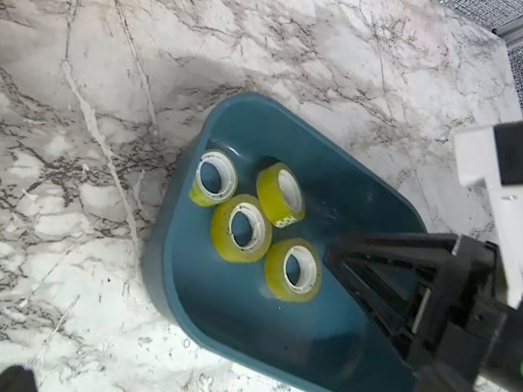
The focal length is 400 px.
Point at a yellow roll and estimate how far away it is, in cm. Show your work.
Location: (276, 185)
Edges: (266, 168), (293, 222)
Apparent size = sqrt((293 - 266)^2 + (222 - 168)^2) = 60 px
Real size: about 4.6 cm
Distance from the camera = focal length * real size / apparent size = 400 * 4.6 / 60 = 30.7 cm
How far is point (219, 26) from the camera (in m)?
0.364
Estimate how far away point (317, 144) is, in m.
0.308
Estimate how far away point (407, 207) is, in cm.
34.2
